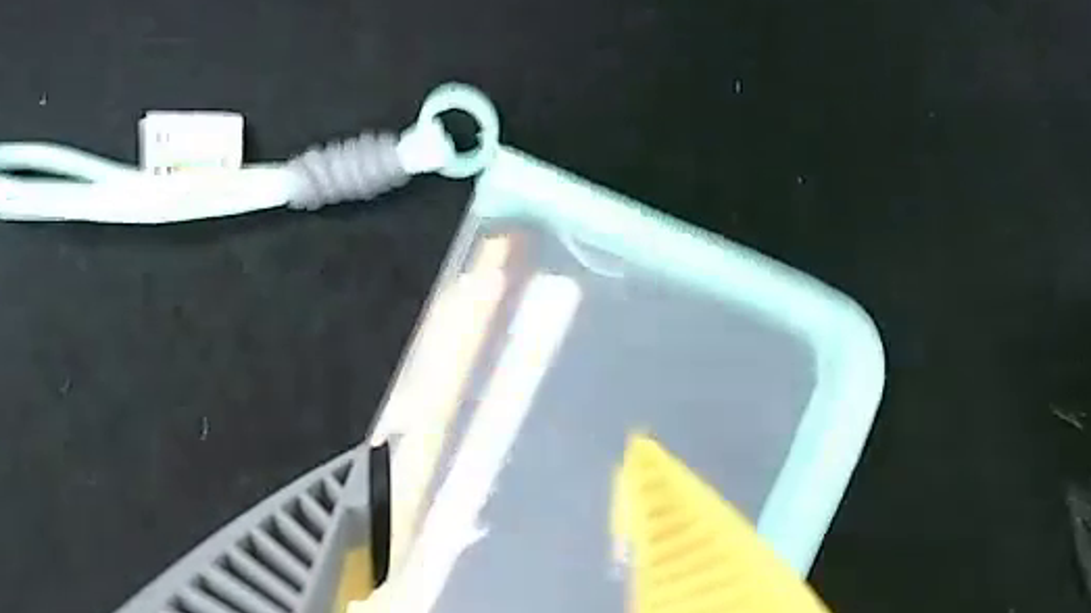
<question>What would you say the width of the white tag is? Answer in cm.</question>
<answer>Around 1.7 cm.</answer>
<question>Tell me the distance from the camera to the white tag. Answer in cm.</question>
<answer>Around 28.0 cm.</answer>
<question>How long is the white tag, measured along its longest visible side? Answer in cm.</question>
<answer>Around 3.0 cm.</answer>
